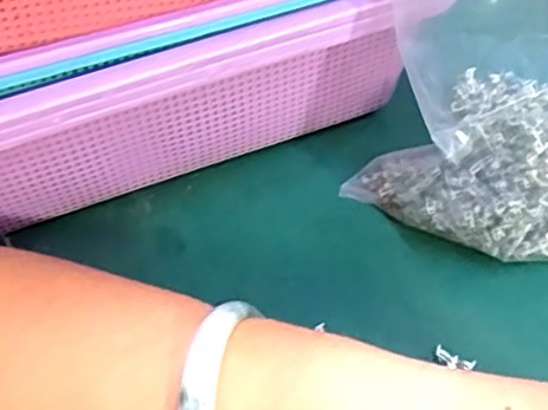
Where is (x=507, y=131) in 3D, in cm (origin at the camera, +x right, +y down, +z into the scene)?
(9.8, -3.1, 29.5)

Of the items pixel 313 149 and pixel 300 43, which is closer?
pixel 300 43

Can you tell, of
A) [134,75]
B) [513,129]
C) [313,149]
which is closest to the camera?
[134,75]

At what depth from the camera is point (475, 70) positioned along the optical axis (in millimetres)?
313

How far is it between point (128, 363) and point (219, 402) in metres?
0.031

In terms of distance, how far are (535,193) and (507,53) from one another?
0.252 feet

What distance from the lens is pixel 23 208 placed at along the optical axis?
308 mm

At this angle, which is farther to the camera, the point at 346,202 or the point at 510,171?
the point at 346,202

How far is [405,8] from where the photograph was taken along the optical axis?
0.289 meters

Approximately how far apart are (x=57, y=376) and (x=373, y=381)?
0.090m

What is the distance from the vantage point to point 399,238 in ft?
1.033

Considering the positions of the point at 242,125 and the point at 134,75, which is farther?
the point at 242,125

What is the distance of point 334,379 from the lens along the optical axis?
188 mm

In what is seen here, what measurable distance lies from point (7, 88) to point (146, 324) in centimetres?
11.0

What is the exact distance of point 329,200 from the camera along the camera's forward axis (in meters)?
0.336

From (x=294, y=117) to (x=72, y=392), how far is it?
18.6 centimetres

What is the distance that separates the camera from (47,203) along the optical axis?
31.4cm

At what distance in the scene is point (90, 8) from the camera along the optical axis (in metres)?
0.306

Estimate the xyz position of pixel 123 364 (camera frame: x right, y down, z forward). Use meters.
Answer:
(-0.043, 0.046, 0.203)

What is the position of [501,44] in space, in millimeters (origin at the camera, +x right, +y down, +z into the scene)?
(106, -75, 321)

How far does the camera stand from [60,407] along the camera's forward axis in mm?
200

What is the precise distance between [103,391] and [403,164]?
17.9 cm

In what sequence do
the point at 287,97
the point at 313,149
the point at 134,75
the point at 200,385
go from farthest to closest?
the point at 313,149 → the point at 287,97 → the point at 134,75 → the point at 200,385
